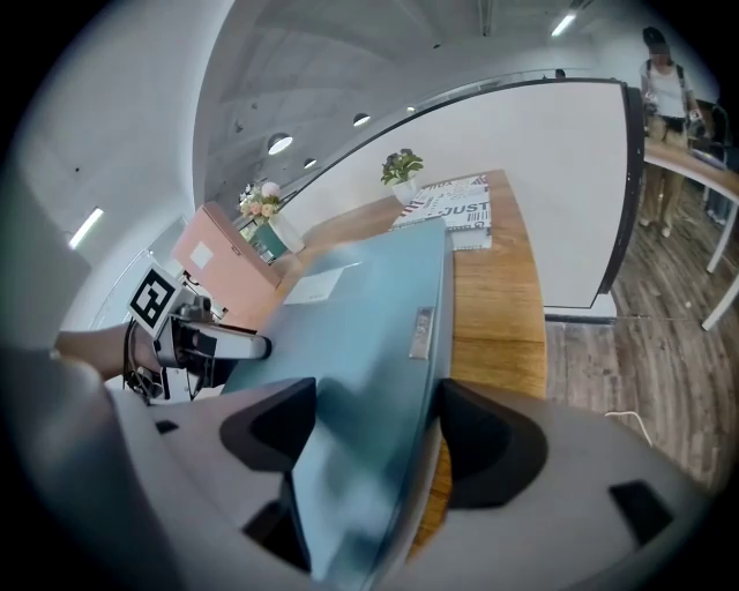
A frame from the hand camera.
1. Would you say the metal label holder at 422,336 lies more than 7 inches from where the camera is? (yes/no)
no
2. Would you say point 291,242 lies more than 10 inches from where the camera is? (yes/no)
yes
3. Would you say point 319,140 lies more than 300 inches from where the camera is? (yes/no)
no
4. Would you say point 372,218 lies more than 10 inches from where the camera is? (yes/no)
yes
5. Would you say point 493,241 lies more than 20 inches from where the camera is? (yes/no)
no
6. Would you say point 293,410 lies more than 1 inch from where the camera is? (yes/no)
yes
